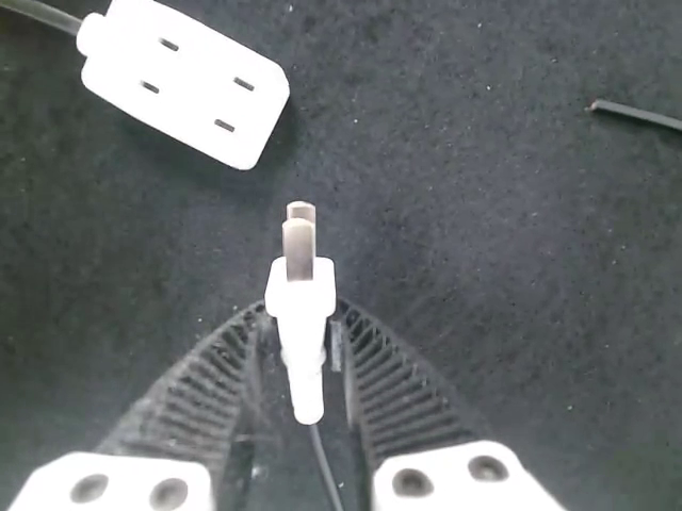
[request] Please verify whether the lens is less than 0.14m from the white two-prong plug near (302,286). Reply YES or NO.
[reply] YES
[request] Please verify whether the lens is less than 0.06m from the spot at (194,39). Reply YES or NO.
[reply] NO
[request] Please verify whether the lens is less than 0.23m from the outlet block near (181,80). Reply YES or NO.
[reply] YES
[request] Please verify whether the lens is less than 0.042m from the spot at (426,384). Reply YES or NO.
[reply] NO
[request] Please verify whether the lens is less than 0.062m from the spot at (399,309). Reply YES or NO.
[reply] NO
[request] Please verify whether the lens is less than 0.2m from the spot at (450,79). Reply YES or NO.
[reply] YES
